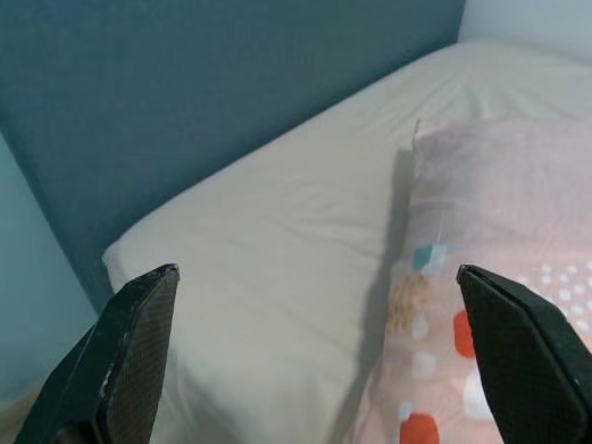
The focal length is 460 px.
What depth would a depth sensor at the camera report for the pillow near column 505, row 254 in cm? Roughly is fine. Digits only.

34

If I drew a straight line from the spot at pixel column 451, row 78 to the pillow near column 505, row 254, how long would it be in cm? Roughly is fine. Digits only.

62

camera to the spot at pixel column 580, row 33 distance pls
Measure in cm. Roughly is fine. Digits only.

86

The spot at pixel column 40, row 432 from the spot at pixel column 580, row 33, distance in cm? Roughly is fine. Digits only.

104

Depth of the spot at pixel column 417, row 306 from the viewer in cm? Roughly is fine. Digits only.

34

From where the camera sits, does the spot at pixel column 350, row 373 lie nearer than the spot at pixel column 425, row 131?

Yes

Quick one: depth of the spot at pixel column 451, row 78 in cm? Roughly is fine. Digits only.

86

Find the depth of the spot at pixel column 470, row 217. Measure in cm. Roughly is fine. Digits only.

38

